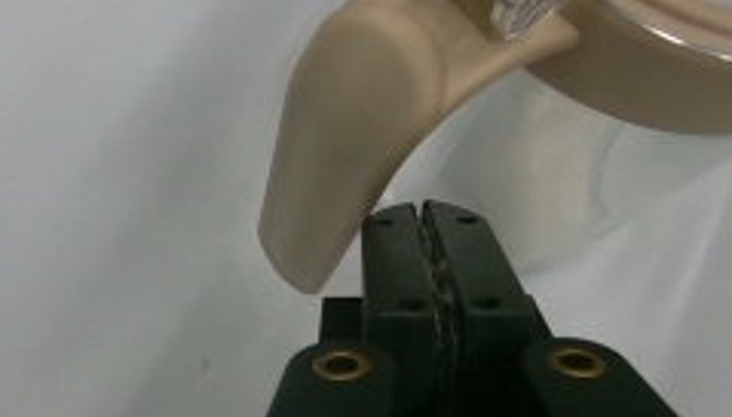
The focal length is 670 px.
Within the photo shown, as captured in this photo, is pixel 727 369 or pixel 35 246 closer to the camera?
pixel 35 246

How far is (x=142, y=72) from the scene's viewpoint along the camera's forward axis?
16.7cm

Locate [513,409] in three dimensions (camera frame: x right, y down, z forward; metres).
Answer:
(0.018, 0.025, 0.081)

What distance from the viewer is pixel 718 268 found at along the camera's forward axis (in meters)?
0.18

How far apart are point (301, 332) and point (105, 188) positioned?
56 millimetres

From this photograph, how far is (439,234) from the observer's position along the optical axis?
4.25 inches

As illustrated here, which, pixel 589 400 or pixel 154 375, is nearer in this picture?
pixel 589 400

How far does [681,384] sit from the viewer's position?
164mm

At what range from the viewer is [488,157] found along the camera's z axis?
0.566ft

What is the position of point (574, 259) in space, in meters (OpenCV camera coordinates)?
(0.054, 0.013, 0.171)

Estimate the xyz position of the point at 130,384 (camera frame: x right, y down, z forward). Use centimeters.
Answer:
(-5.0, 3.8, 13.9)

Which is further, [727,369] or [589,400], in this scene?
[727,369]

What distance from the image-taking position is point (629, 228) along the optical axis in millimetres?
177

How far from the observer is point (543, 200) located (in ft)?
0.57

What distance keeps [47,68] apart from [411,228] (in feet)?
0.34

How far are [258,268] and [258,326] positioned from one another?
0.045ft

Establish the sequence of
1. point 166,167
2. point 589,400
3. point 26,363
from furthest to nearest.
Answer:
point 166,167 → point 26,363 → point 589,400

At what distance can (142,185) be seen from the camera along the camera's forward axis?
0.16 m

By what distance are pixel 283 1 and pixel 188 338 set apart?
9.3 cm

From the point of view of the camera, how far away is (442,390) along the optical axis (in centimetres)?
8.6

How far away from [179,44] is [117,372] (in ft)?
0.27

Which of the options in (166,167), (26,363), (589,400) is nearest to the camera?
(589,400)

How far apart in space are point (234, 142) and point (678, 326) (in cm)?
12.2
